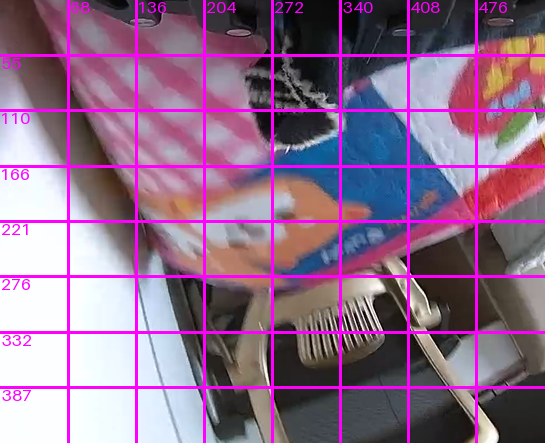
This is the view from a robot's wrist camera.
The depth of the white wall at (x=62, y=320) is 21 centimetres.
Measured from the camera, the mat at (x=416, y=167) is 31 centimetres away.
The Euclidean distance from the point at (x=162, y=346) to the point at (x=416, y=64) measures 45 centimetres.
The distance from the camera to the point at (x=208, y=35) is 16 centimetres.
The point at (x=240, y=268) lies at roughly 41 centimetres from the camera.
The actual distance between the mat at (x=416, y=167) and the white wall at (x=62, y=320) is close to 25 centimetres.
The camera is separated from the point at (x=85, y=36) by 16 centimetres.
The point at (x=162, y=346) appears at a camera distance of 53 centimetres.
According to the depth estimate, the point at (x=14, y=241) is 17 centimetres from the camera.
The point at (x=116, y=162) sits 28 centimetres from the camera.
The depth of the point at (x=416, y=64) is 22 centimetres.
